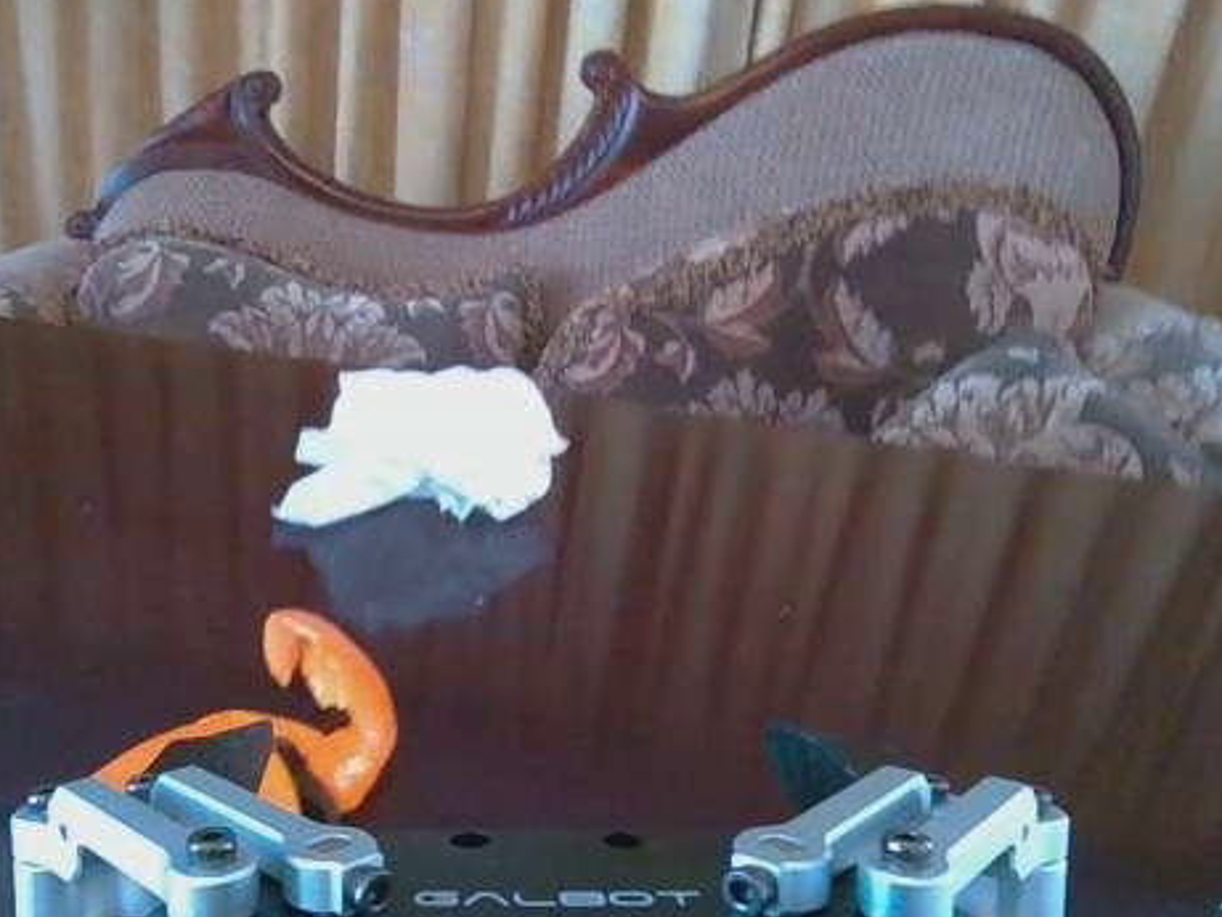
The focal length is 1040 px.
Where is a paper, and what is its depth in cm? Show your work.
Location: (425, 446)
Endpoints: (296, 449), (566, 441)
Size in the image = sqrt((566 - 296)^2 + (449 - 441)^2) = 270 px
True size ≈ 11.1 cm
Distance from the camera = focal length * true size / size in the image = 1040 * 11.1 / 270 = 42.8 cm
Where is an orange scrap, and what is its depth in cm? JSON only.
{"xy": [361, 714], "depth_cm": 28.0}
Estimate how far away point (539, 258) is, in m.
1.650
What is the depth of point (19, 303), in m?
1.476
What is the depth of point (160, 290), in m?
1.525
